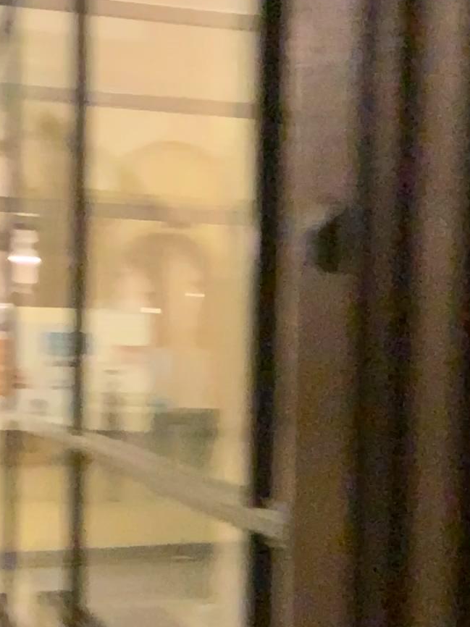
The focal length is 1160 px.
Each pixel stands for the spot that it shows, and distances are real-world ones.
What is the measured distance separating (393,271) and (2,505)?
3.43 metres

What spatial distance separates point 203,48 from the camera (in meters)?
3.43

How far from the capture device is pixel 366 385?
848mm

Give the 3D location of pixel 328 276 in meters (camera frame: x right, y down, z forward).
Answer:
(0.07, -0.03, 0.90)

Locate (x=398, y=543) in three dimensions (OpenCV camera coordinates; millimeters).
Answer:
(114, 160, 799)

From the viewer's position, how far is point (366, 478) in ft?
2.79

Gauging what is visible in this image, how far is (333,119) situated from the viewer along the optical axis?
0.90 m

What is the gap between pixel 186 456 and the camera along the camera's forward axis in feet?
8.10

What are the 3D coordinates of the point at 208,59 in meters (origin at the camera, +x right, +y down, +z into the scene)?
(-0.08, -0.73, 3.41)

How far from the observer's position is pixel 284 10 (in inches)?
39.0

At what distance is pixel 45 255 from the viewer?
3.95 metres

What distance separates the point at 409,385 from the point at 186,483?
1.58m

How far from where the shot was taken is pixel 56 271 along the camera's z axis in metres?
3.88

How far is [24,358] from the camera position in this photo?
4024mm
